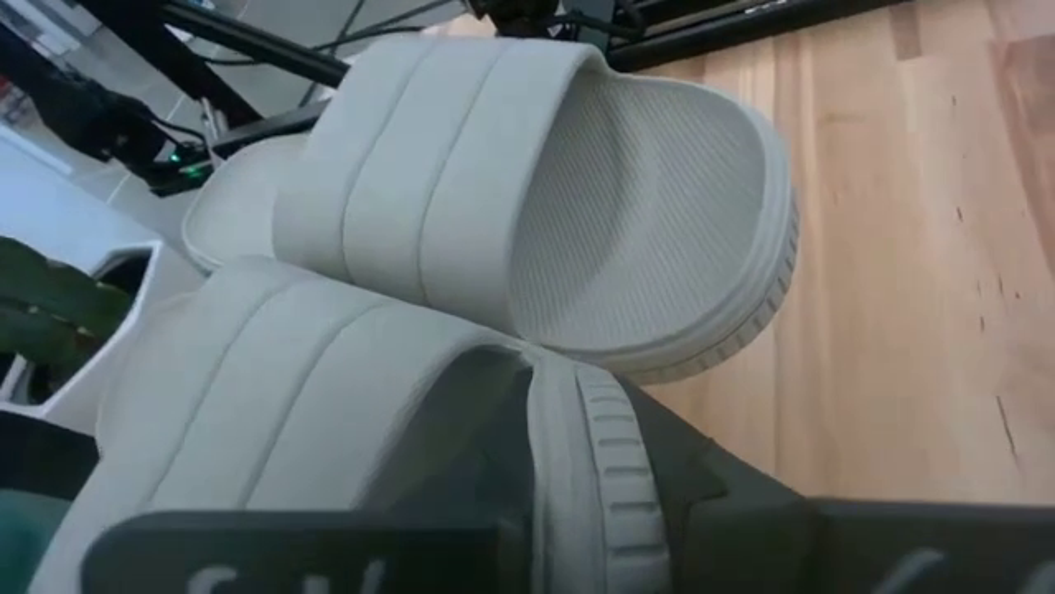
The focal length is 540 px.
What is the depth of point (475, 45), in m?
0.149
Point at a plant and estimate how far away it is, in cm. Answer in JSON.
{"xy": [63, 311], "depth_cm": 32.9}
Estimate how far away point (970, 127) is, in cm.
28.0
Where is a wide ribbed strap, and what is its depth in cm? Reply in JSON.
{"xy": [398, 208], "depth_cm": 13.1}
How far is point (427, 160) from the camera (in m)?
0.134
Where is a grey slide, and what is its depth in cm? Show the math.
Pixel: (635, 159)
Opposite edges: (312, 132), (794, 263)
Size in the image = √((794 − 312)² + (263 − 132)²) = 499 px
Real size ≈ 12.7 cm
Distance = focal length × real size / size in the image = 540 × 12.7 / 499 = 13.7 cm
